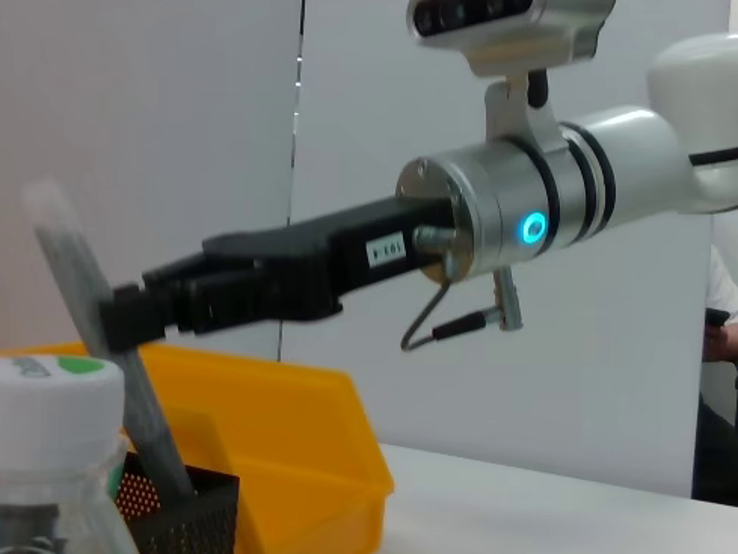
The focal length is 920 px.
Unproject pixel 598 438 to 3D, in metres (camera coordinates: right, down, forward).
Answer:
(0.207, 0.146, 0.836)

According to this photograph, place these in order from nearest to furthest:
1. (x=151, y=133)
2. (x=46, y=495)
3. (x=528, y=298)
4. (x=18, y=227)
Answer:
1. (x=46, y=495)
2. (x=18, y=227)
3. (x=151, y=133)
4. (x=528, y=298)

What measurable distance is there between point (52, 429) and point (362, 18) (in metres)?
0.783

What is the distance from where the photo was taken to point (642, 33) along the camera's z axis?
0.810 metres

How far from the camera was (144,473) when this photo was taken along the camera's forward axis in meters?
0.381

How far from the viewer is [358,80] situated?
0.908m

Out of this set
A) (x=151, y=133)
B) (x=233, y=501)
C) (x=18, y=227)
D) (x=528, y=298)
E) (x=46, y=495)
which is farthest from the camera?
(x=528, y=298)

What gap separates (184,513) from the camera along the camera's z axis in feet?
1.081

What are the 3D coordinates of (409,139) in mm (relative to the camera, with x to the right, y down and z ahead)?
(40, -134, 890)

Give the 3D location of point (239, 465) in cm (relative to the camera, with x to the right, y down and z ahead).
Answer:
(-7.9, 11.5, 56.5)

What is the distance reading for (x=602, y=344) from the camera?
2.727 feet

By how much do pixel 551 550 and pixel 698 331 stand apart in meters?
0.273

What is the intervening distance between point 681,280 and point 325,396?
0.403 m

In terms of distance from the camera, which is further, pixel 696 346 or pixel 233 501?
pixel 696 346

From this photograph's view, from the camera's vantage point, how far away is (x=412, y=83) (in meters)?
0.888

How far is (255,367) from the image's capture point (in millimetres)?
568

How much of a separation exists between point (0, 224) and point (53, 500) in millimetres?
472

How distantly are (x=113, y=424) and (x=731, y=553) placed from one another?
57.8 cm

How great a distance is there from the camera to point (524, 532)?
66.5cm

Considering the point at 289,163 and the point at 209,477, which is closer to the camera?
the point at 209,477

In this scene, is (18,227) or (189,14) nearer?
(18,227)

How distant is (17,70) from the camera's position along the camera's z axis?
611 millimetres

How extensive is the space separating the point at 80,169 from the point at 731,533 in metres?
0.550
